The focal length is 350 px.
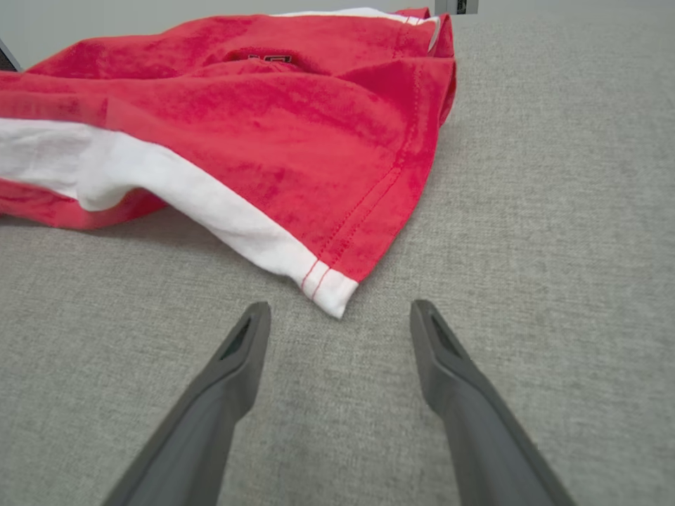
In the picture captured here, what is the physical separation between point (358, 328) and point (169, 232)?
105mm

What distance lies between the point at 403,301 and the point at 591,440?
62 mm

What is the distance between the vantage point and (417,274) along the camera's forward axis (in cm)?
12.2

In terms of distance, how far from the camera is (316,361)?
4.32 inches

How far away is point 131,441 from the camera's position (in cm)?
10.6

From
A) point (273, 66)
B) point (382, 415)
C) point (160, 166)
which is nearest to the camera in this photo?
point (382, 415)

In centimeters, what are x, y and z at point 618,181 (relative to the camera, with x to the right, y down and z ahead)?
(10.8, -2.8, 13.3)

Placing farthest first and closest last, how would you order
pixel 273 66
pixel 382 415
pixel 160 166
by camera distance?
pixel 273 66 > pixel 160 166 > pixel 382 415

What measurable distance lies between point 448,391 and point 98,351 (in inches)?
5.18

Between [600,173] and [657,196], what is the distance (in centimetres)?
2.1

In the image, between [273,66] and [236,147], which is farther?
[273,66]

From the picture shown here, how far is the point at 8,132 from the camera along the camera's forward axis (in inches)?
6.37

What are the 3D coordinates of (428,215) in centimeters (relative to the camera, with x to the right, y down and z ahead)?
(3.5, -1.5, 13.8)

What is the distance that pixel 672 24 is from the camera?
0.702 ft

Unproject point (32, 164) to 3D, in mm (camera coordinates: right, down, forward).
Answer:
(-149, -44, 167)

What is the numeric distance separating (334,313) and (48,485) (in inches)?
4.34

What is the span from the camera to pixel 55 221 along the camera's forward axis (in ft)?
0.588

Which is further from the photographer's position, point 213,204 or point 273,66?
point 273,66

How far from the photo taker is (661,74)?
0.593 feet

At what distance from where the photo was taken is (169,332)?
5.05 inches

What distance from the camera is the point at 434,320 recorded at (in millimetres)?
93

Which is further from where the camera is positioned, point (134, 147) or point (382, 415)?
point (134, 147)

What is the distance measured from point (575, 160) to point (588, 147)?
1.1 cm
